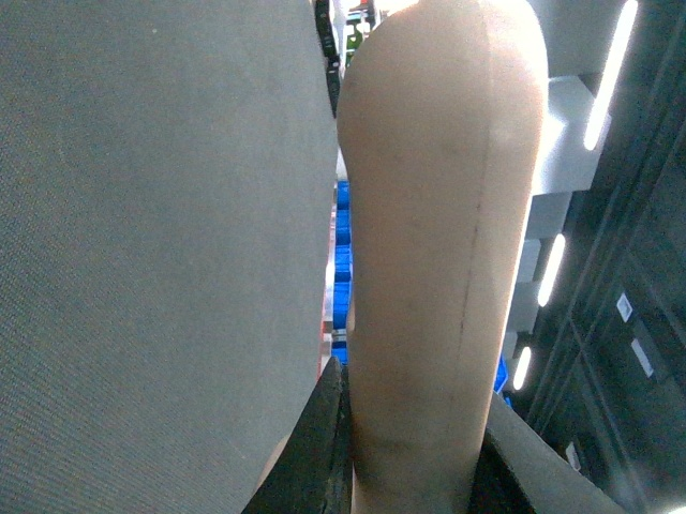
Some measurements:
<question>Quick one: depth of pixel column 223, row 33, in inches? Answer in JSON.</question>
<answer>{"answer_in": 18.1}</answer>
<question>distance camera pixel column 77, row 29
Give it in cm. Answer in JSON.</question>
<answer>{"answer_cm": 23.4}</answer>
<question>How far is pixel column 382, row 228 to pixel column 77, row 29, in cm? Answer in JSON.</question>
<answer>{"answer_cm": 26.4}</answer>
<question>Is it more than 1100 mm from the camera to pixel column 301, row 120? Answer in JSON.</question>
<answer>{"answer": false}</answer>
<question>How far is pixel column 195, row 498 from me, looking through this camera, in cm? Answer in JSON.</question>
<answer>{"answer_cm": 32.9}</answer>
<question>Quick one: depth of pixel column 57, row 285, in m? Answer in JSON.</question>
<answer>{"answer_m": 0.212}</answer>
